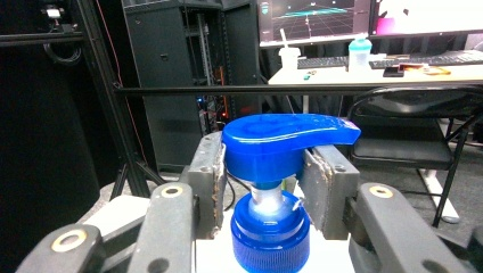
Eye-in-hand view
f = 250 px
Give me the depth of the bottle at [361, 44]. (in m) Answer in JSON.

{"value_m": 1.013}

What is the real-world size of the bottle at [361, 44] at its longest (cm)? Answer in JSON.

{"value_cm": 14.4}

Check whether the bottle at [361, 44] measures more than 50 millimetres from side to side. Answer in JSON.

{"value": true}

